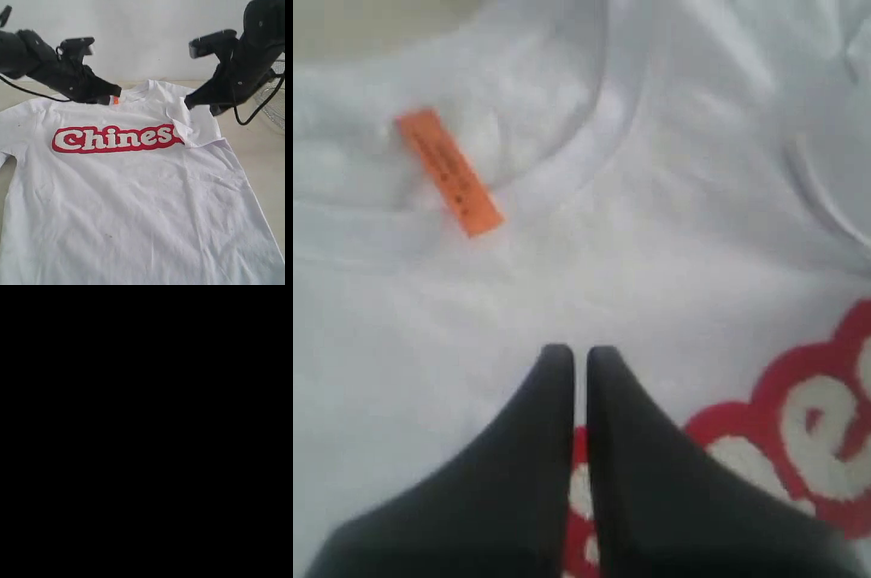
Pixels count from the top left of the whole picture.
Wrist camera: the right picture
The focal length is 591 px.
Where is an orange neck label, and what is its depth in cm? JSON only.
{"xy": [451, 172], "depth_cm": 19.7}
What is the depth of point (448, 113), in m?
0.21
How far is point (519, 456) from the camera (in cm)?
7.3
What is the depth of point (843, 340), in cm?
22.0
